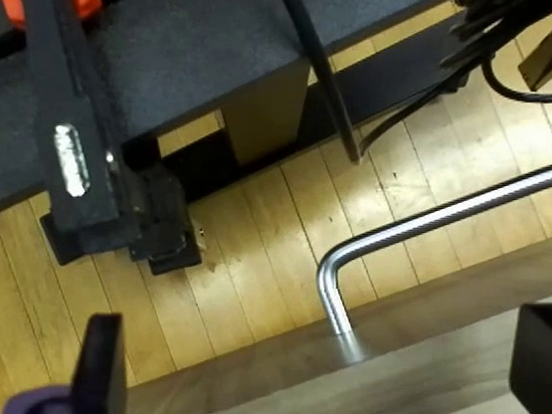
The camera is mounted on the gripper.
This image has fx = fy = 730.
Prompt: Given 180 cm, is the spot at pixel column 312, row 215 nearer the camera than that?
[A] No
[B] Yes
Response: B

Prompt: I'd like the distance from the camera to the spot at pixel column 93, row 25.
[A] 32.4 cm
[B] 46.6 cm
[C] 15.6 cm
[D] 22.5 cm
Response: D

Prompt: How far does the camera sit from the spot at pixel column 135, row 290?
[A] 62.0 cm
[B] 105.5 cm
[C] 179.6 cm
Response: B

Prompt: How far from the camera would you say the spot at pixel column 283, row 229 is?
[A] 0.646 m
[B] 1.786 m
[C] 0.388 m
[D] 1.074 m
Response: D

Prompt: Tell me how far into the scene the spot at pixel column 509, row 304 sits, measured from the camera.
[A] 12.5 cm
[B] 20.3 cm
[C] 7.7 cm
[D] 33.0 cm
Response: B

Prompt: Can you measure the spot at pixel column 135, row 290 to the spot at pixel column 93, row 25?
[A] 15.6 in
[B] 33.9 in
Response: B

